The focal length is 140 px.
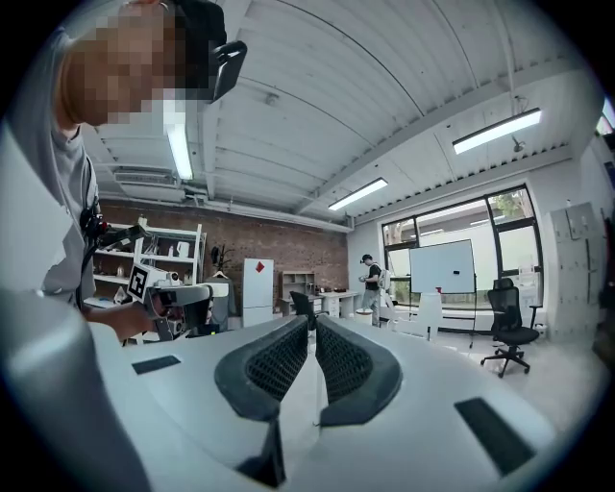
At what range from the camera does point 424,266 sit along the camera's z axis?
2.36 meters

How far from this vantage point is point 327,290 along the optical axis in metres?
3.94

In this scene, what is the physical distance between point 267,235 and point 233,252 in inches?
33.07

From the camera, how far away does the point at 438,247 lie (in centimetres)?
213.7

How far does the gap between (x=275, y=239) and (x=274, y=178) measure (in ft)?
4.74

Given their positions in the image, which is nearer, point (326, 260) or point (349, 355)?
point (349, 355)

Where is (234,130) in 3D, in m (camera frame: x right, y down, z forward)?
(-0.883, -1.384, 1.351)

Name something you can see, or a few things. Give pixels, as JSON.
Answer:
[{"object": "office chair", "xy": [507, 327]}]

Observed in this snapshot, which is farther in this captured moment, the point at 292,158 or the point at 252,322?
the point at 252,322

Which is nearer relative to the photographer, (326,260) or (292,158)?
(292,158)

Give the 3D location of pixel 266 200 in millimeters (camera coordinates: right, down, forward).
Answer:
(-978, -1056, 3210)

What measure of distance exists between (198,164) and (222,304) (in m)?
2.32

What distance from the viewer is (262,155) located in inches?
72.18

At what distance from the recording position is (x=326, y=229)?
4.25 metres

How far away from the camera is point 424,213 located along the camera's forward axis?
9.596 ft

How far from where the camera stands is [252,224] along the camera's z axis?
3129mm

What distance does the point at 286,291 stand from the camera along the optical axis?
323.6 centimetres

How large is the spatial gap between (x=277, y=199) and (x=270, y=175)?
88.6cm
